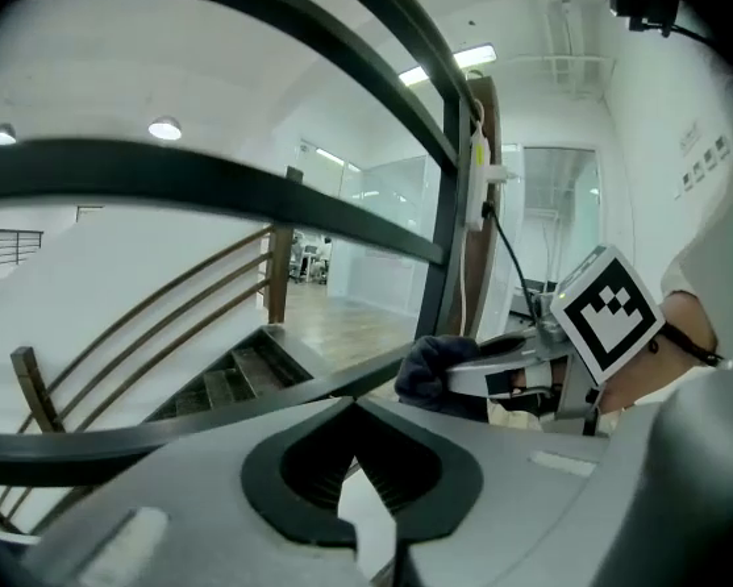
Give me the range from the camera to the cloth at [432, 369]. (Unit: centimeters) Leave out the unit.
17.6
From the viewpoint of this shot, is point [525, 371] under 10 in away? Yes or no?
Yes
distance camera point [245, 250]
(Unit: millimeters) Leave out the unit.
1293
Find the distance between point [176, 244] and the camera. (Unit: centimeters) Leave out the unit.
94.3
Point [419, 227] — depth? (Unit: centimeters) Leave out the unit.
267.9
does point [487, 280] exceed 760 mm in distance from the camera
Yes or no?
No
